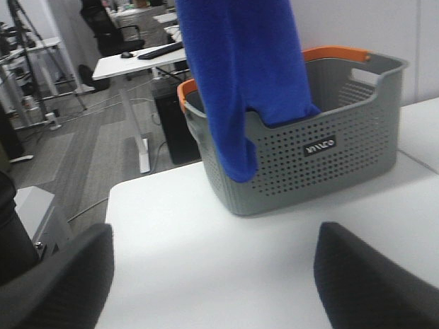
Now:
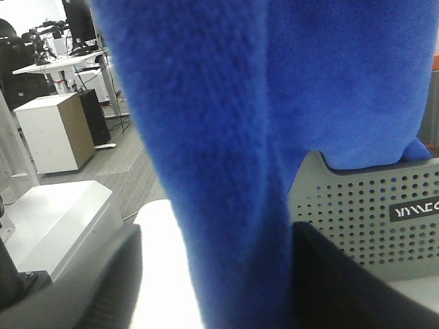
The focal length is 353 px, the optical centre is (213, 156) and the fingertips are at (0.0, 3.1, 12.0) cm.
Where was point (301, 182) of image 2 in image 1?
[248, 136]
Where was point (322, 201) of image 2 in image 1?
[262, 148]
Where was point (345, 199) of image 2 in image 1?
[276, 145]
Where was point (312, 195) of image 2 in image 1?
[256, 145]
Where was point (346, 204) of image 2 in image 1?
[277, 148]
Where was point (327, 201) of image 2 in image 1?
[265, 148]
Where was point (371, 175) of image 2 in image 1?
[290, 126]
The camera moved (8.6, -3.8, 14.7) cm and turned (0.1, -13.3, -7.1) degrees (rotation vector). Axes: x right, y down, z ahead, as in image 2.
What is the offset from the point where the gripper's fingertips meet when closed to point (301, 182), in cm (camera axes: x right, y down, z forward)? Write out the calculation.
Same point in image 1: (248, 136)
Lens distortion: small
With the camera's turn undone = (248, 136) rotated by (-0.1, 13.3, 7.1) degrees = (336, 146)
Parallax in y = 146 - 182 = -36 px
Pixels from centre = 146 - 156 = -10 px
Depth = (focal length * move down - pixels from centre * move ahead) / parallax = (353 * (-3.8) - (-10) * 14.7) / (-36) = (-1341.4 - (-147)) / (-36) = -1194.4 / (-36) = 33.2 cm
Right of the camera = (x - centre x) * depth / focal length = (301 - 213) * 33.2 / 353 = 8.3 cm
Down from the camera = (y - centre y) * depth / focal length = (182 - 156) * 33.2 / 353 = 2.4 cm
From the fingertips = (right, down, depth) - fingertips = (8.3, 2.4, 33.2) - (0.0, 3.1, 12.0) = (8.3, -0.7, 21.2) cm
Would closing now pinch that exact spot? no
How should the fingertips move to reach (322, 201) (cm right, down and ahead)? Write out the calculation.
Same point in image 1: (262, 148)
Lens distortion: small
With the camera's turn undone = (262, 148) rotated by (-0.1, 13.3, 7.1) degrees = (350, 160)
Parallax in y = 160 - 201 = -41 px
Pixels from centre = 160 - 156 = 4 px
Depth = (focal length * move down - pixels from centre * move ahead) / parallax = (353 * (-3.8) - 4 * 14.7) / (-41) = (-1341.4 - 58.8) / (-41) = -1400.2 / (-41) = 34.2 cm
Right of the camera = (x - centre x) * depth / focal length = (322 - 213) * 34.2 / 353 = 10.6 cm
Down from the camera = (y - centre y) * depth / focal length = (201 - 156) * 34.2 / 353 = 4.4 cm
From the fingertips = (right, down, depth) - fingertips = (10.6, 4.4, 34.2) - (0.0, 3.1, 12.0) = (10.6, 1.3, 22.2) cm
Would closing now pinch that exact spot? no
